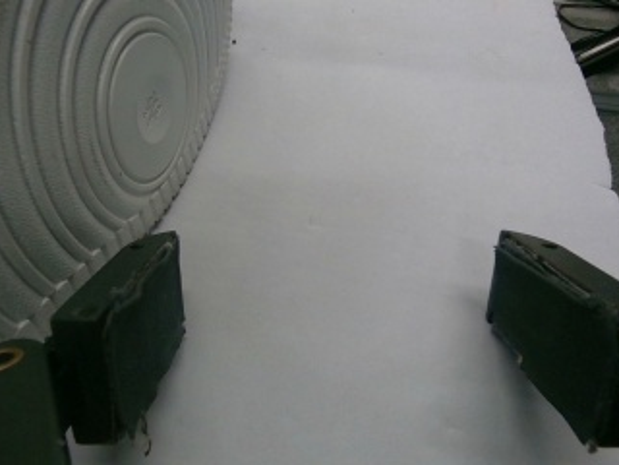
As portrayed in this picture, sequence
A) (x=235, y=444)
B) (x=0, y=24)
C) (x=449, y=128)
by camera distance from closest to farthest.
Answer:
(x=0, y=24) < (x=235, y=444) < (x=449, y=128)

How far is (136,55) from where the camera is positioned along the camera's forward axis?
0.093 m

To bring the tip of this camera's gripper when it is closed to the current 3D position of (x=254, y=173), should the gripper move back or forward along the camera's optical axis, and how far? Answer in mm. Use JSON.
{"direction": "forward", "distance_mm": 23}

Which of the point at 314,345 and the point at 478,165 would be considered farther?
the point at 478,165

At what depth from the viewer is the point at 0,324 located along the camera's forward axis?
76 millimetres

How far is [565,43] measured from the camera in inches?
7.05

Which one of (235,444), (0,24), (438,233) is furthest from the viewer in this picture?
(438,233)

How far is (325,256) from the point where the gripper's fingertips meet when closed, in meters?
0.006

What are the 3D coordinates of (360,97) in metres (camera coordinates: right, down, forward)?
(0.019, -0.050, 0.158)

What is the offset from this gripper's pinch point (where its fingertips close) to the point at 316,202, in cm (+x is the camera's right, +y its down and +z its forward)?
(-0.4, -1.6, 1.6)

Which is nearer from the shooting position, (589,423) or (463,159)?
(589,423)

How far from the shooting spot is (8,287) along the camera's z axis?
7.5cm

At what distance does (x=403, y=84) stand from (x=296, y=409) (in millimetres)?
125

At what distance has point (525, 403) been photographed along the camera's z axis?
0.312 ft

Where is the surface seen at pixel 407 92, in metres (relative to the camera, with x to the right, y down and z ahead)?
(0.037, -0.053, 0.160)

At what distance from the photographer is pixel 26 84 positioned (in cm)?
6.8

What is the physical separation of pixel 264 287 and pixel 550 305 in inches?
2.60

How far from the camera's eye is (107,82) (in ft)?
0.285

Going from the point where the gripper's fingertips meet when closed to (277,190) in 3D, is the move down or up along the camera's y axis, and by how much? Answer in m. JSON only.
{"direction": "up", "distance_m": 0.019}

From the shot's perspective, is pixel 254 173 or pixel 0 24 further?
pixel 254 173

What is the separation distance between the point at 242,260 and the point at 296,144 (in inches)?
1.90

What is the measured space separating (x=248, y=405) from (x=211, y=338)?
0.019 meters

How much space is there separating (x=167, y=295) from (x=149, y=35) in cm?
6.1

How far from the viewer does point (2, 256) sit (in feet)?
0.237

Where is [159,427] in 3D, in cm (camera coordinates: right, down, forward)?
(-3.3, 4.3, 9.2)

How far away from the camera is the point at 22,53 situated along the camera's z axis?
0.216ft

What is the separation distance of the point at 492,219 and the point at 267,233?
6.6 cm
